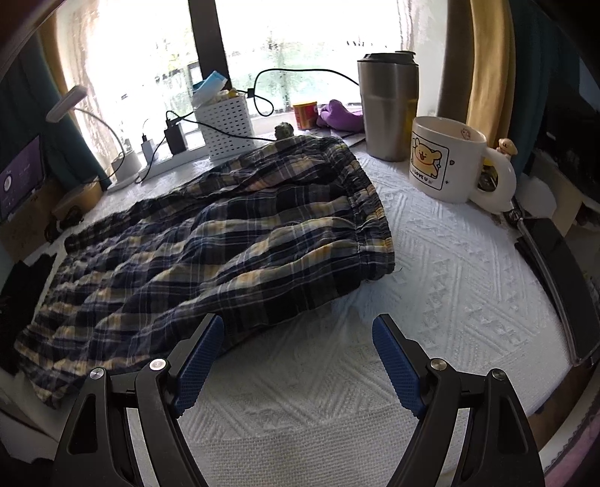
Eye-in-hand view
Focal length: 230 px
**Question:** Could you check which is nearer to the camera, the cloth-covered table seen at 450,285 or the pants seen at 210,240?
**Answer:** The cloth-covered table.

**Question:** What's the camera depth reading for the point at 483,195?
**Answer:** 0.191m.

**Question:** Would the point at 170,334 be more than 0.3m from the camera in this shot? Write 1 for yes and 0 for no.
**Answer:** 0

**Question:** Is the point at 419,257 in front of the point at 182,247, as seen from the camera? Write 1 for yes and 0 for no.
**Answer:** 1

